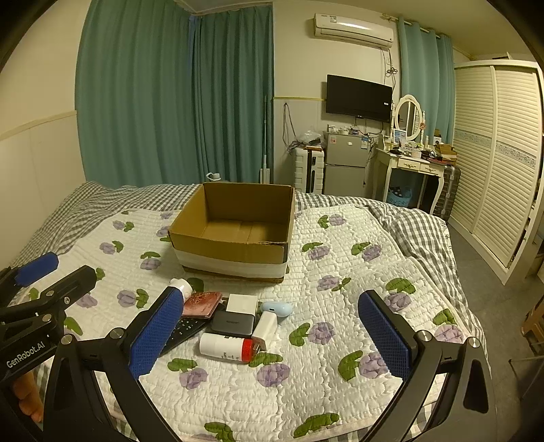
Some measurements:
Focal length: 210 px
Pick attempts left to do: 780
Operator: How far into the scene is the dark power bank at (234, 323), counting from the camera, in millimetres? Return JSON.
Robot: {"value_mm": 294}
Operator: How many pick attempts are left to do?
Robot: There are 780 pick attempts left to do.
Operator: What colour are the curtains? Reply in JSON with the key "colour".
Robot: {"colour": "green"}
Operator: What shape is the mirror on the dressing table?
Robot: The mirror is oval.
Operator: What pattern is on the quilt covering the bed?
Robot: The quilt has purple flowers and green leaves on a pale background.
